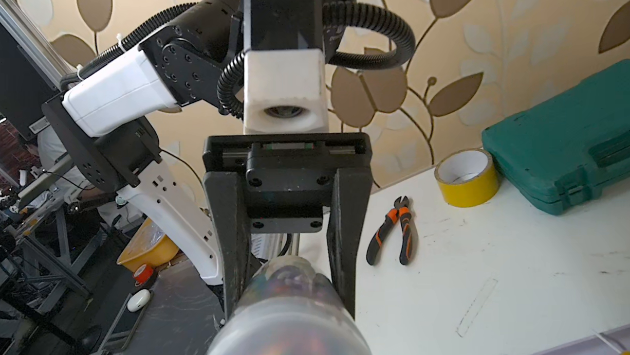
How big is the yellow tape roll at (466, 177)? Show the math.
Physical span ≈ 10.0 cm
Edges: (458, 151), (476, 205)
Apparent span = sqrt((476 - 458)^2 + (205 - 151)^2) = 57 px
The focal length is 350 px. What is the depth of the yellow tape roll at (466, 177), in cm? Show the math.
Distance = focal length * physical span / apparent span = 350 * 10.0 / 57 = 61.4 cm
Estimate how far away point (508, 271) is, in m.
0.450
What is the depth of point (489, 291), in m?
0.446
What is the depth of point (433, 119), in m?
0.699
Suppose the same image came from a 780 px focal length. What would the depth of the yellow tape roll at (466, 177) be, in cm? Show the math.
Distance = focal length * physical span / apparent span = 780 * 10.0 / 57 = 136.8 cm
